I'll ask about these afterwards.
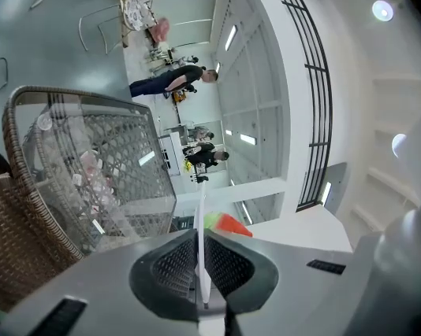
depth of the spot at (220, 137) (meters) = 5.65
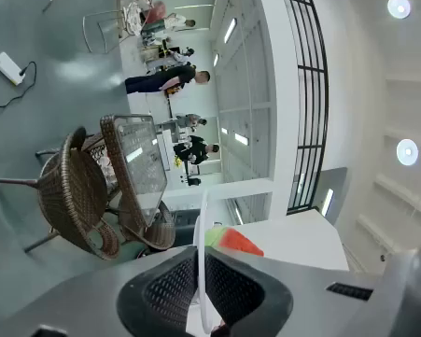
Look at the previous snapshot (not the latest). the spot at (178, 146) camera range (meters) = 1.76
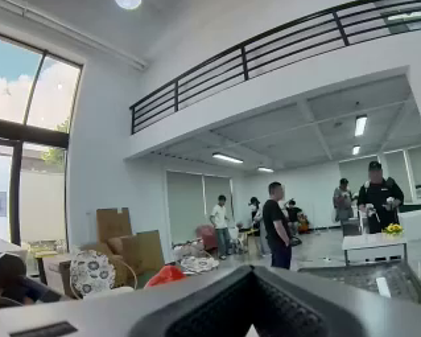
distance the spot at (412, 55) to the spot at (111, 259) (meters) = 4.69
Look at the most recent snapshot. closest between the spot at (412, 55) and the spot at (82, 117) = spot at (412, 55)
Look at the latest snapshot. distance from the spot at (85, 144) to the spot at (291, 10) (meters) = 4.31
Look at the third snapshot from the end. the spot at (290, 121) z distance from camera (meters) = 1.61
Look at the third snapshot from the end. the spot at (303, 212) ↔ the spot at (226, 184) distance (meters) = 3.93
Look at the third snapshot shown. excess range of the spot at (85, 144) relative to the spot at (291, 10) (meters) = 1.34
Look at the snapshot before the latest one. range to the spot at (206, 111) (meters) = 6.13
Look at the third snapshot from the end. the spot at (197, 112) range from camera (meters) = 5.14
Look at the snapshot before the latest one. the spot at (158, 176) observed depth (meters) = 1.03
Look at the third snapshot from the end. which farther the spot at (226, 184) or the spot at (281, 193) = spot at (226, 184)
